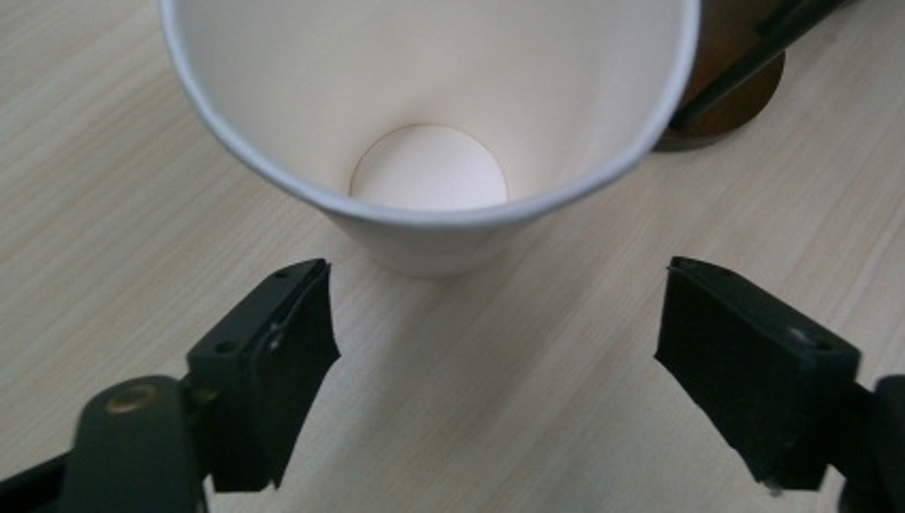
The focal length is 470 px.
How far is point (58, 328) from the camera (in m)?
0.159
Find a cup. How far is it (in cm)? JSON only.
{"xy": [438, 116], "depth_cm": 18.0}
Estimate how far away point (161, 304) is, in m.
0.164
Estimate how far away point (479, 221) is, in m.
0.067
